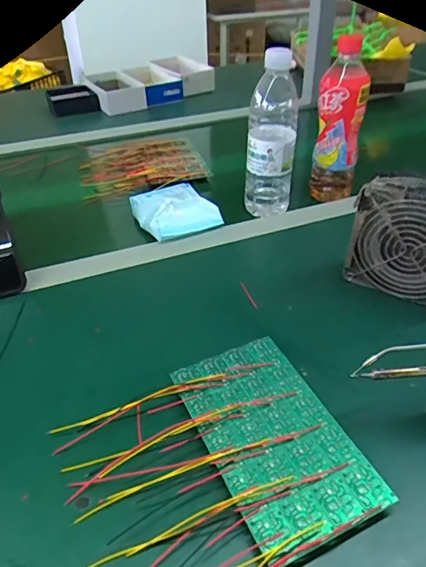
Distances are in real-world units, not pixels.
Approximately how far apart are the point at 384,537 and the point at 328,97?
51.3cm

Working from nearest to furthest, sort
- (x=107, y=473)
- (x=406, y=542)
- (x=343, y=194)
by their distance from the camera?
(x=406, y=542) → (x=107, y=473) → (x=343, y=194)

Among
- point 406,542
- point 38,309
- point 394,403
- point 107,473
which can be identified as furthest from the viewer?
point 38,309

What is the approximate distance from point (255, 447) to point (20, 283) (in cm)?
32.4

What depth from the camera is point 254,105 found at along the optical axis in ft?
1.910

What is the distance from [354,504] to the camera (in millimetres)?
315

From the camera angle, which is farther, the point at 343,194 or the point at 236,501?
the point at 343,194

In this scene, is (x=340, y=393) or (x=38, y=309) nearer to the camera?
(x=340, y=393)

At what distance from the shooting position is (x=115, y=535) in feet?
1.031

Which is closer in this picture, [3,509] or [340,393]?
[3,509]

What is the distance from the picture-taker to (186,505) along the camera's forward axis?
324mm

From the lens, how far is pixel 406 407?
1.281 ft

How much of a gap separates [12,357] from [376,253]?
382mm

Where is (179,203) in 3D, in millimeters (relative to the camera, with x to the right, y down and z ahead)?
(-45, -108, 615)

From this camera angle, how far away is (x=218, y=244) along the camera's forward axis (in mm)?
598

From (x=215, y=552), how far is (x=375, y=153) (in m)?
0.990

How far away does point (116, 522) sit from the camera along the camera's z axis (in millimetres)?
320

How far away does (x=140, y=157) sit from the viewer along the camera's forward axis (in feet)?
2.617

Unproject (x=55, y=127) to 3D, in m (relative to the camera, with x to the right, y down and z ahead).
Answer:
(-0.361, -0.359, 1.045)

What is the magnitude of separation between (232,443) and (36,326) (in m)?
0.242

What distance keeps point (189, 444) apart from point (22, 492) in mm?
127

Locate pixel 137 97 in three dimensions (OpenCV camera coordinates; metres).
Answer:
(-0.169, -0.419, 1.023)

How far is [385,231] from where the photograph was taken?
1.522 feet
